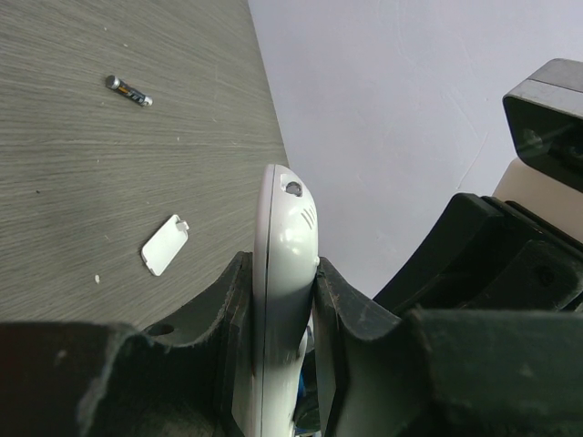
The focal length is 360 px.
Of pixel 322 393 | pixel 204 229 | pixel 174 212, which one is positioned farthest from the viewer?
pixel 204 229

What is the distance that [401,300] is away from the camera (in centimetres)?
16.0

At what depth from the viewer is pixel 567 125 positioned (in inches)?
4.85

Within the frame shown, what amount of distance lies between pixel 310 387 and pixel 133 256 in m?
0.173

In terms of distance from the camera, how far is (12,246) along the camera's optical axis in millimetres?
185

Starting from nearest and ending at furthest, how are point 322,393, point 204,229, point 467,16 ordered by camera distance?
point 322,393 < point 204,229 < point 467,16

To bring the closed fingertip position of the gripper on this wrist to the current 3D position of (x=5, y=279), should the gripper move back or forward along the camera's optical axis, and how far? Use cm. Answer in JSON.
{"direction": "forward", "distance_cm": 2.9}

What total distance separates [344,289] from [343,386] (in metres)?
0.043

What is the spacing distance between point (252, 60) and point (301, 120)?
15.0 centimetres

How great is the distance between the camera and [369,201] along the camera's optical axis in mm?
718

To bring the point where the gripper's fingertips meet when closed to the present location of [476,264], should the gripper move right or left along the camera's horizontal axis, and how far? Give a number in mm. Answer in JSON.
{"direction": "right", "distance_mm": 83}

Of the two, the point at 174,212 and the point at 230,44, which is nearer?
the point at 174,212

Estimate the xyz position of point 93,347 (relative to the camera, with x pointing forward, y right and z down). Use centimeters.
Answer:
(3.3, -1.8, 1.2)

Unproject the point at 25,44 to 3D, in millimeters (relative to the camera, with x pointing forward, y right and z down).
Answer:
(216, -163, -108)

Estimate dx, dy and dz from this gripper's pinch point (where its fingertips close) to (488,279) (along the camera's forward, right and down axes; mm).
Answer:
(3, 88, 7)

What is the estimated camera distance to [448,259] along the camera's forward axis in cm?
15.4

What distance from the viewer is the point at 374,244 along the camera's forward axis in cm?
73.0

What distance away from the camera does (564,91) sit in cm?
12.4

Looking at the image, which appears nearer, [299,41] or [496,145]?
[496,145]

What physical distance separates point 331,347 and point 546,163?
132 millimetres

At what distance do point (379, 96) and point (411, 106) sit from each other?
2.46 inches

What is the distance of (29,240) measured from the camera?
194mm

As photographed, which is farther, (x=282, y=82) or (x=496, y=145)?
(x=282, y=82)

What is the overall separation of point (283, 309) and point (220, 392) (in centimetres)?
3.8

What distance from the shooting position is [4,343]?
0.032 metres

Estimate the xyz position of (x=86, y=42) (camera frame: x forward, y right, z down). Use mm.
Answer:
(265, -154, -134)

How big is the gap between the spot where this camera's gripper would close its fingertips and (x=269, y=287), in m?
0.047
